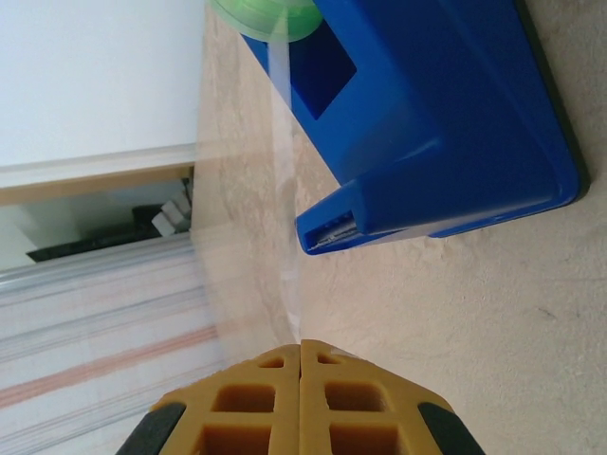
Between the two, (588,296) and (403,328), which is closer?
(588,296)

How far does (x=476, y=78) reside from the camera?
0.307 ft

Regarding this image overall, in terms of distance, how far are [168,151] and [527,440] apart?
0.738 metres

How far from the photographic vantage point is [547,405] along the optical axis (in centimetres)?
12.8

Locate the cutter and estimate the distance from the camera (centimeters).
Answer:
(332, 230), 10.3 centimeters

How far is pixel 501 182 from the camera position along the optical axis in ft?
0.303

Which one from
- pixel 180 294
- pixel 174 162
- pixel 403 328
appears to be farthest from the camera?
pixel 180 294

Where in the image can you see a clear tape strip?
[285,161]

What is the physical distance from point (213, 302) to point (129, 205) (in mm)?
2961

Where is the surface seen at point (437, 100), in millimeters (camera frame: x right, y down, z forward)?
(33, -30, 90)

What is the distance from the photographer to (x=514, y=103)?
95 millimetres

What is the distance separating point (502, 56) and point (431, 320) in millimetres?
119

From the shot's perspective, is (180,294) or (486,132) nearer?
(486,132)

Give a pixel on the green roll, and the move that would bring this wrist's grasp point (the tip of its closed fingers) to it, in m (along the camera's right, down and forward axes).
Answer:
[266, 14], offset (-0.011, -0.094, 0.012)

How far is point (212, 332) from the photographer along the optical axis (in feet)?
3.023

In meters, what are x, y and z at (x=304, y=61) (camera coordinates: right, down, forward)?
(0.001, -0.054, 0.123)

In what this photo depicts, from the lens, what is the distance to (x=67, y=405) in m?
0.777

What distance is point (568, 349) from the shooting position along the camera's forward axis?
11.7cm

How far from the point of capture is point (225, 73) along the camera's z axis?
0.391 m

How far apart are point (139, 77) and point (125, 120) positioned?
10.0 cm
